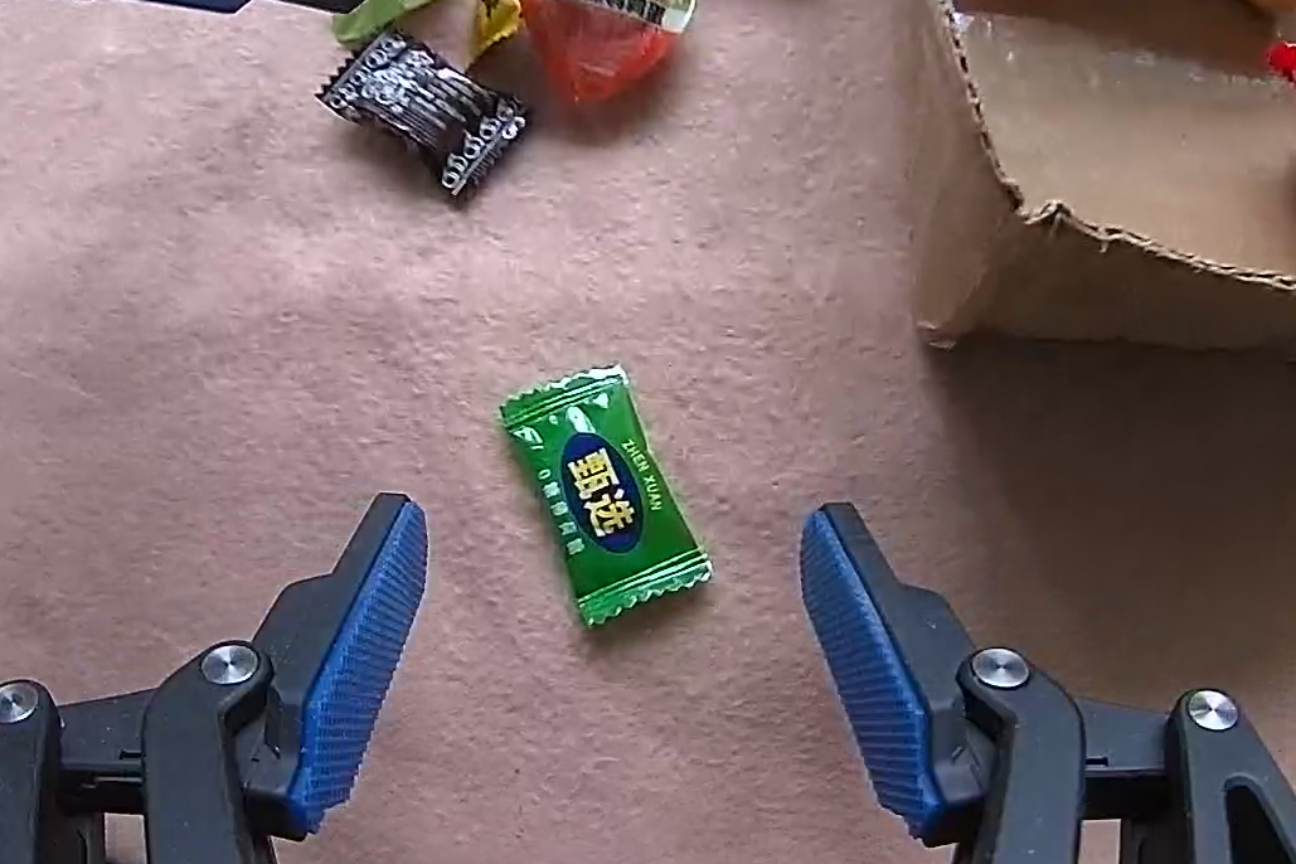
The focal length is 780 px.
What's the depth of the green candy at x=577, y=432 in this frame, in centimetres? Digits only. 14.6
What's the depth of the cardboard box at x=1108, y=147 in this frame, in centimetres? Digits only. 15.0
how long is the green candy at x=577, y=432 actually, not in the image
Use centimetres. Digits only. 4.6
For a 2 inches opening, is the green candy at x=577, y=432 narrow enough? yes
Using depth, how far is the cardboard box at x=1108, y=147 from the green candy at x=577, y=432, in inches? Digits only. 5.4
